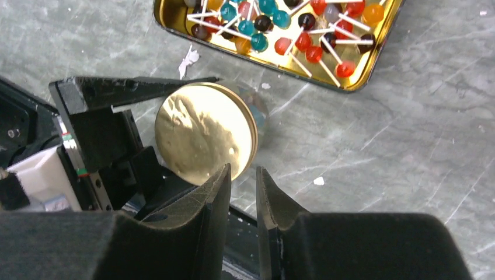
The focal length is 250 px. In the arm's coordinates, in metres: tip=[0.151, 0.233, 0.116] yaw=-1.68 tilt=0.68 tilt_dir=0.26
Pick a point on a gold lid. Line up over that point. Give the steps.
Gold lid: pixel (205, 134)
Spot straight below the gripper: (278, 132)
Error right in the image ≈ -0.042 m
Error up in the image ≈ 0.010 m
Image right, in the arm's axes = (cos(yaw), sin(yaw)) = (cos(-1.68), sin(-1.68)) = (-0.109, -0.994)
Image up, in the arm's axes = (-sin(yaw), cos(yaw)) = (0.994, -0.109)
Move = error right × image right + error up × image up = -0.042 × (-0.109, -0.994) + 0.010 × (0.994, -0.109) = (0.015, 0.041) m
New position = tip + move = (0.151, 0.233) + (0.015, 0.041) = (0.166, 0.274) m
Distance to move = √(0.015² + 0.041²) = 0.044 m
Lined up before the move (within 0.02 m)? 0.044 ≥ 0.02, so no
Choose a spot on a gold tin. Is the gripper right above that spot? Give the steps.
Gold tin: pixel (268, 58)
Spot straight below the gripper: (278, 132)
Error right in the image ≈ -0.009 m
Error up in the image ≈ 0.069 m
Image right, in the arm's axes = (cos(yaw), sin(yaw)) = (cos(-1.68), sin(-1.68)) = (-0.109, -0.994)
Image up, in the arm's axes = (-sin(yaw), cos(yaw)) = (0.994, -0.109)
Move = error right × image right + error up × image up = -0.009 × (-0.109, -0.994) + 0.069 × (0.994, -0.109) = (0.070, 0.001) m
New position = tip + move = (0.151, 0.233) + (0.070, 0.001) = (0.221, 0.234) m
Distance to move = √(0.070² + 0.001²) = 0.070 m
Lined up (within 0.02 m)? 0.070 ≥ 0.02, so no
